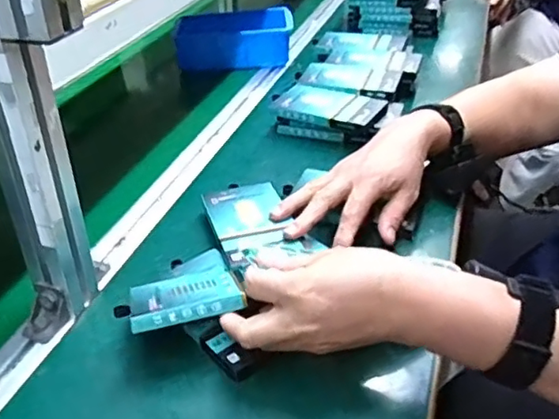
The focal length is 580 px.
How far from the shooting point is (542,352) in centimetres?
37.9

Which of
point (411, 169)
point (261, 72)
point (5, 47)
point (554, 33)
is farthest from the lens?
point (554, 33)

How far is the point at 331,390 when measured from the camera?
1.454 feet

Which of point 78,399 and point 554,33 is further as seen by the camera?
point 554,33

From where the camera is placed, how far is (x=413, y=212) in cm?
61.9

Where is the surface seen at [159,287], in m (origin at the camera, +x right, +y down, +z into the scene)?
(-0.103, 0.066, 0.490)

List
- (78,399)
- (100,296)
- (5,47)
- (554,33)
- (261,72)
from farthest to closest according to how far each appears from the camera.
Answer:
(554,33), (261,72), (100,296), (78,399), (5,47)

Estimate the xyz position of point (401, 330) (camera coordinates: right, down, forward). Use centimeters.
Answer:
(7.9, 8.0, 39.7)

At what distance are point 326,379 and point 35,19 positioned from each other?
0.33m

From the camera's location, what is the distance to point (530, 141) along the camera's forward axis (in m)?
0.73

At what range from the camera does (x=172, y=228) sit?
62.9cm

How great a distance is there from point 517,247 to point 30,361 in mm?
800

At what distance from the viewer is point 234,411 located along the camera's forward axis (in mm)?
427

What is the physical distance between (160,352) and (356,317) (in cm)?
17.4

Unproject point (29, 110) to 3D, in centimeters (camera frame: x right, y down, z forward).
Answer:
(-18.0, -7.2, 40.5)

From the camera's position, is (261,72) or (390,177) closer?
(390,177)

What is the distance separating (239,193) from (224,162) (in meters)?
0.13

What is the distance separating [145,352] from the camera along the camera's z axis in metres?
0.48

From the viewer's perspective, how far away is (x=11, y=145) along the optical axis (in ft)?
1.35

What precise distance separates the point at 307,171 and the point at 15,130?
0.36 m

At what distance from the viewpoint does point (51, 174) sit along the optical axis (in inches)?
17.39

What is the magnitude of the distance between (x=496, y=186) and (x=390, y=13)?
830 mm

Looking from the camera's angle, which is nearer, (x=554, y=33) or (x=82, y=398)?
(x=82, y=398)
